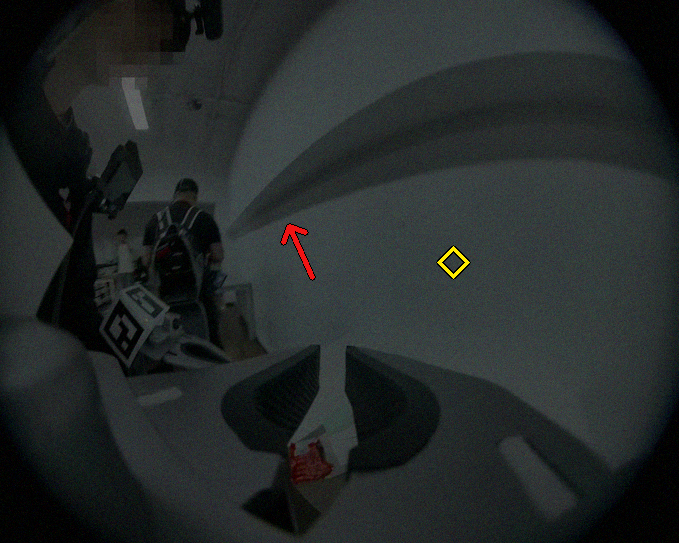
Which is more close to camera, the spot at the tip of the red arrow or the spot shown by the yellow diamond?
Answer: The spot shown by the yellow diamond.
